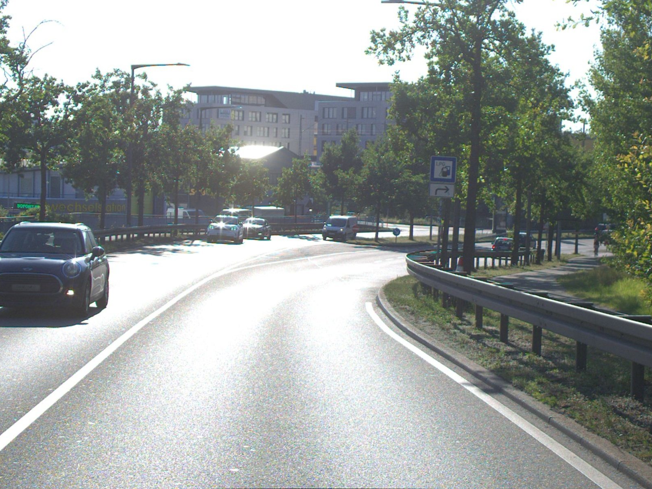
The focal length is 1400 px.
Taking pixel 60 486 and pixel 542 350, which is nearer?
pixel 60 486

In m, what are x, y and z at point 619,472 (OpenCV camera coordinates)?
(1.82, 1.41, 8.68)

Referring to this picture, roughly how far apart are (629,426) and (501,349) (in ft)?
19.7

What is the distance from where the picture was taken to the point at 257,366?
48.4 feet

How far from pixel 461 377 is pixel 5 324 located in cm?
795

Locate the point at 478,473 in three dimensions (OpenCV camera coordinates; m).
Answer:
(0.94, 1.39, 8.58)

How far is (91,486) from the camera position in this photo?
812 centimetres

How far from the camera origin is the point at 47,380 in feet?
42.8

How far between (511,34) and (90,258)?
776 centimetres

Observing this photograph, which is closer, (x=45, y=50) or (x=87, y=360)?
(x=87, y=360)

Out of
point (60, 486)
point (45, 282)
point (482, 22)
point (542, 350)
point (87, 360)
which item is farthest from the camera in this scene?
point (482, 22)

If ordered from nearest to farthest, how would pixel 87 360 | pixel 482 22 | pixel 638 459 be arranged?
pixel 638 459 < pixel 87 360 < pixel 482 22

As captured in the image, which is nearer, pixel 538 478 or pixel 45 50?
pixel 538 478

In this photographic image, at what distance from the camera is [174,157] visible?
2843 inches

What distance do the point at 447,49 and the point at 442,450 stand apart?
15.1m

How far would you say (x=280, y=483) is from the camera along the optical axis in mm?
8148

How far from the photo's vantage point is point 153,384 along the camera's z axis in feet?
42.4

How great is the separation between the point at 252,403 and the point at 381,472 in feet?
10.5

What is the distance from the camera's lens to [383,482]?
323 inches

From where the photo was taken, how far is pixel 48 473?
8452 mm

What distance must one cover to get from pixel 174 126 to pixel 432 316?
54.9 meters

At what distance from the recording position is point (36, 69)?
37.0 metres

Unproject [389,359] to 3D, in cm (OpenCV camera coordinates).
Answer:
(72, 129, 1582)
